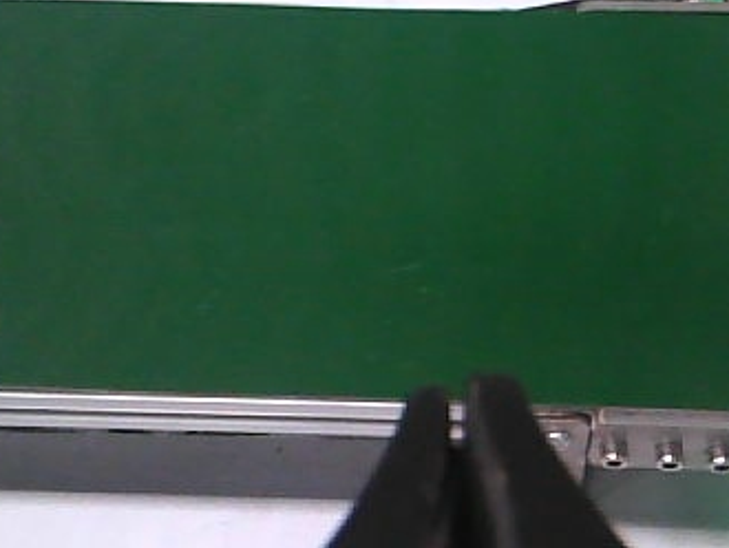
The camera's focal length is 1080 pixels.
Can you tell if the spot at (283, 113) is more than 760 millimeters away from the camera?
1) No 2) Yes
1)
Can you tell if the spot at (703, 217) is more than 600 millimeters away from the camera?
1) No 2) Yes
1)
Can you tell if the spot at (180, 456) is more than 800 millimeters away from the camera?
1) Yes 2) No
2)
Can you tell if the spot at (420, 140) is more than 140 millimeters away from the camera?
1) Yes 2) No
1)
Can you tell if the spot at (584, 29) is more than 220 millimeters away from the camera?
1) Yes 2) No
1)
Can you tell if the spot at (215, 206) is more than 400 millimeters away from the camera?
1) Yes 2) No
2)
